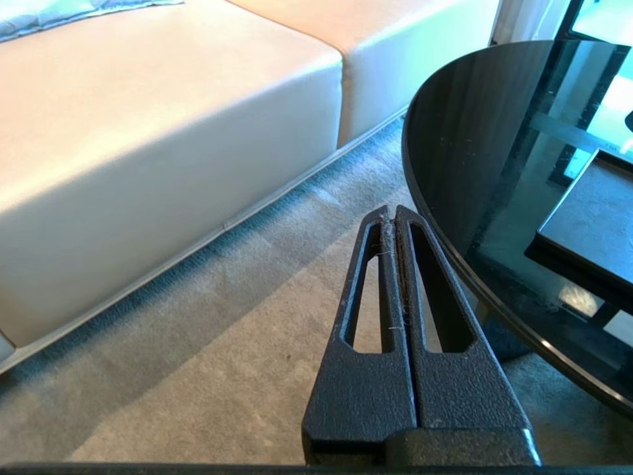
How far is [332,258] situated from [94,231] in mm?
536

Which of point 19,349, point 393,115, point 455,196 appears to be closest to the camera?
point 455,196

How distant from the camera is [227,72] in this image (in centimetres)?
81.9

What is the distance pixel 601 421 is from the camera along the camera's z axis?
0.771 metres

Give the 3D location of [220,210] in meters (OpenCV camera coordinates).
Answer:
(-0.191, -0.052, 0.899)

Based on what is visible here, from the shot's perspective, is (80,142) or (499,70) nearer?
(80,142)

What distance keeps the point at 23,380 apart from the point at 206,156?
1.779 ft

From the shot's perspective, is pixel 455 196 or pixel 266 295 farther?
pixel 266 295

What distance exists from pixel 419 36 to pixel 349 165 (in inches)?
15.77

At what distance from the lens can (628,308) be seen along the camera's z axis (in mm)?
434

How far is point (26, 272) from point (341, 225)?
2.261ft

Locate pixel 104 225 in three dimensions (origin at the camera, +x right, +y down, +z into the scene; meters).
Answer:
(-0.323, -0.018, 0.697)

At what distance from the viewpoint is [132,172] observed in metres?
0.683

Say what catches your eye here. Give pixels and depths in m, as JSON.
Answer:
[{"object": "grey carpet", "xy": [198, 342], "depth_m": 0.900}]

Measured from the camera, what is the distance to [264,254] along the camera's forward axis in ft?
3.528

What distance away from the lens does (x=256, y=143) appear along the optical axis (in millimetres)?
866

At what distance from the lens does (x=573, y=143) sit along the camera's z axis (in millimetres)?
653

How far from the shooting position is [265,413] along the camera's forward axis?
797 mm
